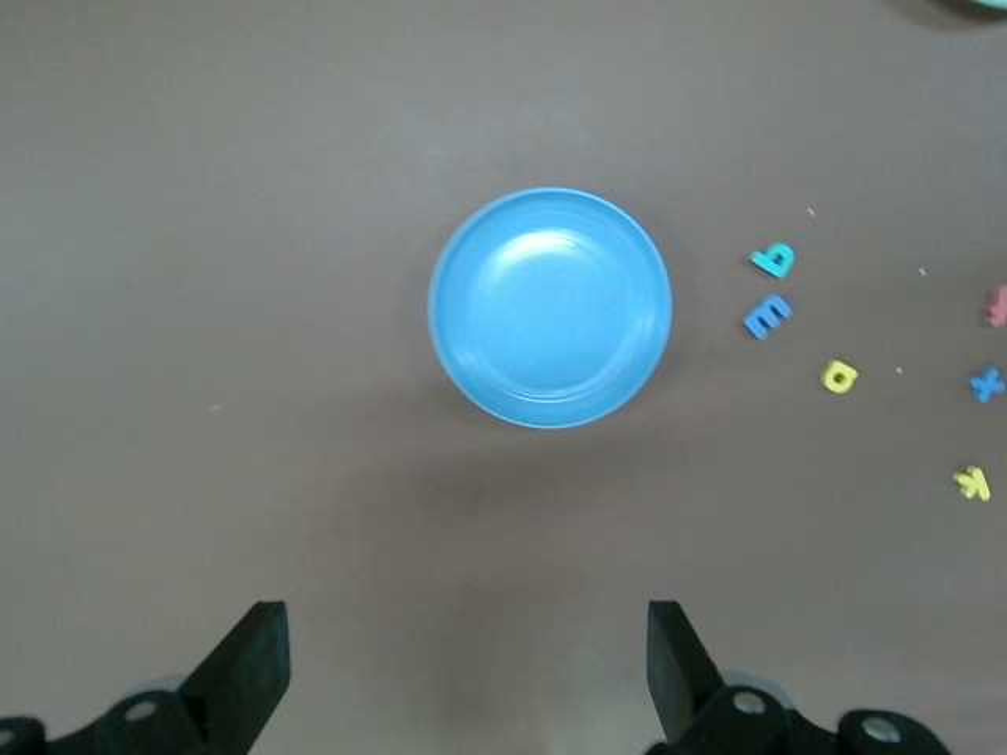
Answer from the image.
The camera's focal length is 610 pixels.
check: width of the blue plate at <551, 290> < 40cm?
1) No 2) Yes
2
what is distance of the blue plate at <551, 290> to the camera
1) 89cm 2) 51cm
2
